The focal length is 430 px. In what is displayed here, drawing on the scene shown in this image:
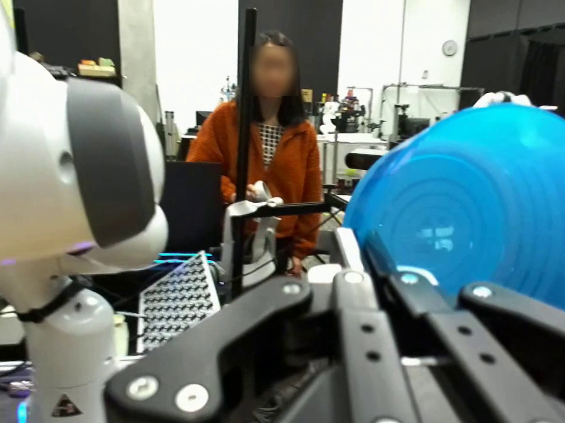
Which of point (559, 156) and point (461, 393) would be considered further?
point (559, 156)

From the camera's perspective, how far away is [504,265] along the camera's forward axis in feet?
0.638

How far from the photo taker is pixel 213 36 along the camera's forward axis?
433.0cm

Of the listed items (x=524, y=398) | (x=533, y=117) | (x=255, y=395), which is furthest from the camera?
(x=533, y=117)

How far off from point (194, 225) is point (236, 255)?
0.315 meters

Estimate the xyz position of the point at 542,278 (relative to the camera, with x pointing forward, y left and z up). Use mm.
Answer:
(188, -113, -29)

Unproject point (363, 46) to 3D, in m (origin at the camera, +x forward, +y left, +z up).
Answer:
(4.876, -0.912, 1.870)

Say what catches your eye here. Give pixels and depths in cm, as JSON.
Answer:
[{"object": "blue bowl", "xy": [497, 217], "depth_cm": 19.3}]

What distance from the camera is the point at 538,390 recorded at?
0.248 ft

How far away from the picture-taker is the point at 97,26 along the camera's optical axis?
11.281 ft

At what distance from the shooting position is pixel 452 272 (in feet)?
0.656

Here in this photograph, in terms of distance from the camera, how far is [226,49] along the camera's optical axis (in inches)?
173.79

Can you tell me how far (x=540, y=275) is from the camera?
0.619 feet

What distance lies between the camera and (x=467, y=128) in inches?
7.20

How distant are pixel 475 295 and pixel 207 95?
14.839ft

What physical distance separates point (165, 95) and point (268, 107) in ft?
10.425

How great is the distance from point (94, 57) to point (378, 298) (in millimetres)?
3891
